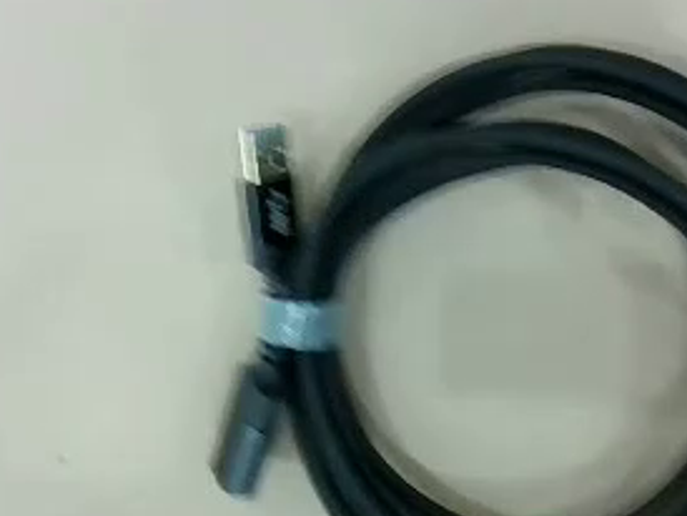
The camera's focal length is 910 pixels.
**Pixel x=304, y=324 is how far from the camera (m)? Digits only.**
0.209

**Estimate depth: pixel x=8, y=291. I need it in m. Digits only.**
0.248

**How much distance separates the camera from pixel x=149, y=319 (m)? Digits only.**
0.239

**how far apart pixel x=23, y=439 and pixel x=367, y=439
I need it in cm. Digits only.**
10.7

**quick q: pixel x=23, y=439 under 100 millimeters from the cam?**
No

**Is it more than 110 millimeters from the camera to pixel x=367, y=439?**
Yes

